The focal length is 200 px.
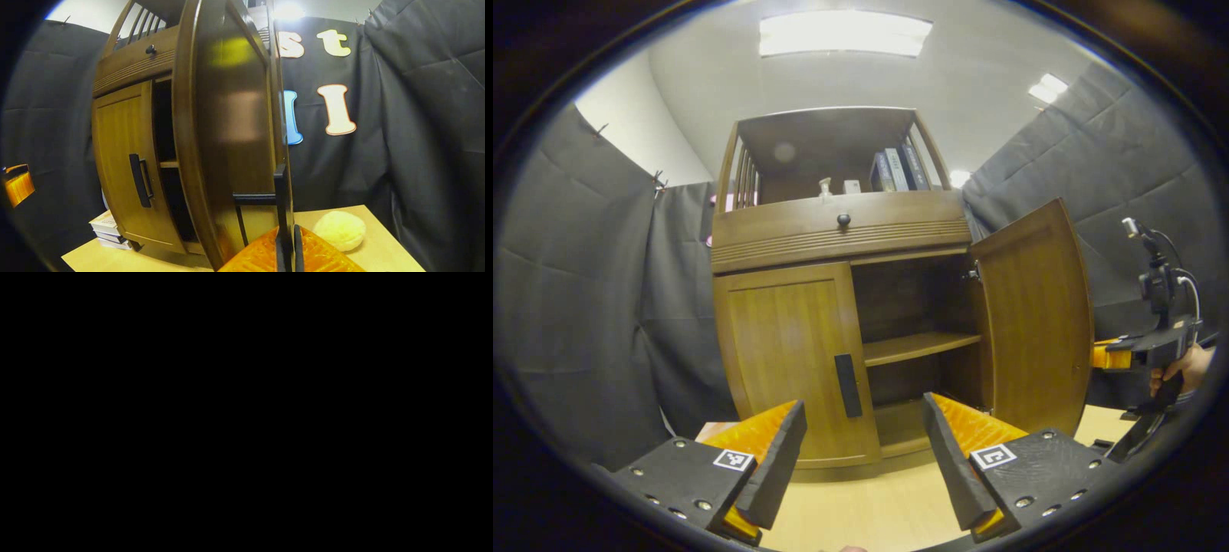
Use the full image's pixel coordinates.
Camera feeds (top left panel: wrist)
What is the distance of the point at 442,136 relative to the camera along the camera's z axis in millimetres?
408

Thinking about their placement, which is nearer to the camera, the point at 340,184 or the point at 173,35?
the point at 173,35

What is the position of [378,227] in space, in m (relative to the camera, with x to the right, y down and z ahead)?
(0.476, 0.386, 0.504)

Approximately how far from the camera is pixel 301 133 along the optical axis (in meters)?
0.988

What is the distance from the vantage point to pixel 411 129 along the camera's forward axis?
24.10 inches

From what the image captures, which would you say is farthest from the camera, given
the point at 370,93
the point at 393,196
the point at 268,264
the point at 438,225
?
the point at 370,93

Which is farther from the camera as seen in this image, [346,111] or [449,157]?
[346,111]

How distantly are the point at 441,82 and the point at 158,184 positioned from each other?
0.934m

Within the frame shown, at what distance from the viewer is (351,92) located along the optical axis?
942 mm

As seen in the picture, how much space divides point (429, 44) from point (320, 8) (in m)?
0.944

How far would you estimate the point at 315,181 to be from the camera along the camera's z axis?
975mm

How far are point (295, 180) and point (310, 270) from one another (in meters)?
0.979

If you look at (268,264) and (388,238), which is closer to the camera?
(268,264)

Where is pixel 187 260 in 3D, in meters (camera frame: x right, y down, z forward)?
(-0.213, 0.452, 0.503)

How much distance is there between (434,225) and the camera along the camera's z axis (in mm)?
390

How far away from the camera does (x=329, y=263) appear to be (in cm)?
7.2

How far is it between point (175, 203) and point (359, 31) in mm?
1503

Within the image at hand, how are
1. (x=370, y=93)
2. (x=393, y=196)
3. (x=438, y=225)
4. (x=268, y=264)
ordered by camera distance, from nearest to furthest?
(x=268, y=264), (x=438, y=225), (x=393, y=196), (x=370, y=93)

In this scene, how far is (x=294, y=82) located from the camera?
1.012 meters

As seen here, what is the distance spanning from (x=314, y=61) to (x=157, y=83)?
3.022 ft

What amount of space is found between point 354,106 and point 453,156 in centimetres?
64.4

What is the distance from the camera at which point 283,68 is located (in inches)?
40.51

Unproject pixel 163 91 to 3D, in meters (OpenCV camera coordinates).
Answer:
(-0.212, -0.132, 0.475)
